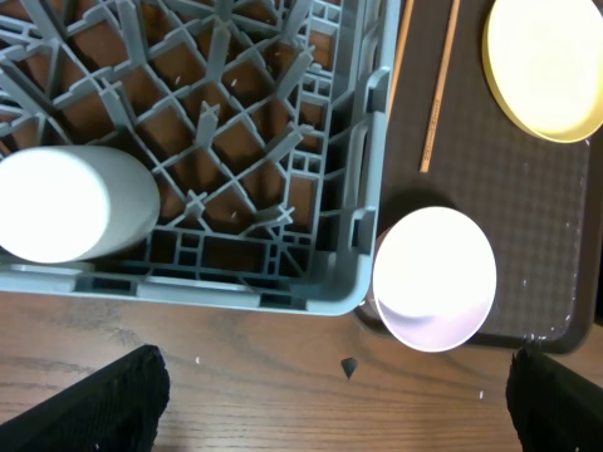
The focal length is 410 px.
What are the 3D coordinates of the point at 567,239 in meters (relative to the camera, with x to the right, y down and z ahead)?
(0.296, 0.015, 0.431)

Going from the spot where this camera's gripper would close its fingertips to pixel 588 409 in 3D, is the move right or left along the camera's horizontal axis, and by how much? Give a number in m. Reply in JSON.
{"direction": "right", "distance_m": 0.041}

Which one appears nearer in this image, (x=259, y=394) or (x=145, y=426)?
(x=145, y=426)

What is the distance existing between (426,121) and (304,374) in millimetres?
259

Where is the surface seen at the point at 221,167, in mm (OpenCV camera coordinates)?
(-60, -45, 317)

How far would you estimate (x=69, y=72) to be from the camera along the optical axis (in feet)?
0.978

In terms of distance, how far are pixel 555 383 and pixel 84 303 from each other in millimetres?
308

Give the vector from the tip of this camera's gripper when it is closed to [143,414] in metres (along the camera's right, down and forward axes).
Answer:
(-0.039, 0.006, -0.007)

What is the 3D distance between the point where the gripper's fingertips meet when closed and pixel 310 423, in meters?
0.285

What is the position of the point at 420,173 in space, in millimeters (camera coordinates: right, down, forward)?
(113, -50, 381)

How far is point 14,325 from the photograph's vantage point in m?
0.292

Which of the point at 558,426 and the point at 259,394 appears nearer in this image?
the point at 558,426

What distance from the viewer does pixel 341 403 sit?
0.354m

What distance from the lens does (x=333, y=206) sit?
0.322 m

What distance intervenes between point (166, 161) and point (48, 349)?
15.5cm

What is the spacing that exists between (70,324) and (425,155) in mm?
323

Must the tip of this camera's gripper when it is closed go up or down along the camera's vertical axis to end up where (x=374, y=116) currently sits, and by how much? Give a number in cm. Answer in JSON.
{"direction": "up", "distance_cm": 10.6}

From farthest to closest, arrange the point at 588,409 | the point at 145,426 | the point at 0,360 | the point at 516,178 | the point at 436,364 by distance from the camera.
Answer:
the point at 516,178 > the point at 436,364 > the point at 0,360 > the point at 145,426 > the point at 588,409

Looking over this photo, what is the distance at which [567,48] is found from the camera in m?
0.437

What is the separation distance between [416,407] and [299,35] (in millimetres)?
348

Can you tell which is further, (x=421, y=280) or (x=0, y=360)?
(x=421, y=280)

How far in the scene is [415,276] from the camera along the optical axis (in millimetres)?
370

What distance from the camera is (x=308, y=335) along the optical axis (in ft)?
1.142

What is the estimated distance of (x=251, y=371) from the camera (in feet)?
1.097

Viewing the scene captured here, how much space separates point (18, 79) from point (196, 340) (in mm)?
216

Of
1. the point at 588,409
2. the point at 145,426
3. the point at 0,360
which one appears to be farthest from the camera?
the point at 0,360

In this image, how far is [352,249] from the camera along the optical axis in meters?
0.271
